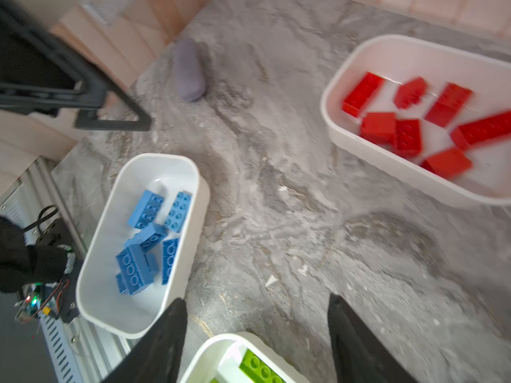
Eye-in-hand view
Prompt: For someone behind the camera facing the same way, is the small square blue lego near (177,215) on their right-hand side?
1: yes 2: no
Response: 2

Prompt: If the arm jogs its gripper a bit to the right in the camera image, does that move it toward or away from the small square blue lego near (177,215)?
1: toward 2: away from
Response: 2

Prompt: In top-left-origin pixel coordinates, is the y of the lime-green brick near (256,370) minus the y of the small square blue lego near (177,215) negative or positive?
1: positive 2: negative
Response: 1

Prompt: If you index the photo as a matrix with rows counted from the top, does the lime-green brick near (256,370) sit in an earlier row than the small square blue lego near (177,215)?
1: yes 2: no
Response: 2

